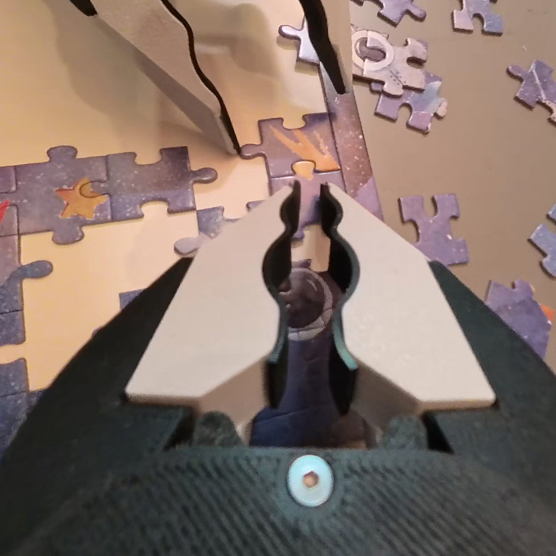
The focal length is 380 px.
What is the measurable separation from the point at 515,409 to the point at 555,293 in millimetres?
132

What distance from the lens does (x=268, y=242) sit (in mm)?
101

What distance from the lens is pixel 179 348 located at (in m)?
0.077

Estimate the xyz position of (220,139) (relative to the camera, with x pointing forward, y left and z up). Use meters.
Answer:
(0.144, 0.022, 0.056)

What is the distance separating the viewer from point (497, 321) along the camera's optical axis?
3.00 inches

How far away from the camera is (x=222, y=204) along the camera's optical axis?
15.4 cm

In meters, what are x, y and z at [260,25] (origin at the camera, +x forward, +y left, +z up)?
(0.159, 0.008, 0.118)

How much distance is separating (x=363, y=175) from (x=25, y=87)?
0.142m

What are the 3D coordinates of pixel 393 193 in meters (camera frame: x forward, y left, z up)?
(0.160, -0.052, 0.039)

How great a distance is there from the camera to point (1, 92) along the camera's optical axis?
0.492 feet

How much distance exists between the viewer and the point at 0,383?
0.475 feet

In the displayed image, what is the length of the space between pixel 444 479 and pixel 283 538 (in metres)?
0.022

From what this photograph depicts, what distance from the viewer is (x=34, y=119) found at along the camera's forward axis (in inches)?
5.92

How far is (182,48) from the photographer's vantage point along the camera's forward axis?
0.376 feet

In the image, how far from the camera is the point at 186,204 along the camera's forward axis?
15.2 centimetres
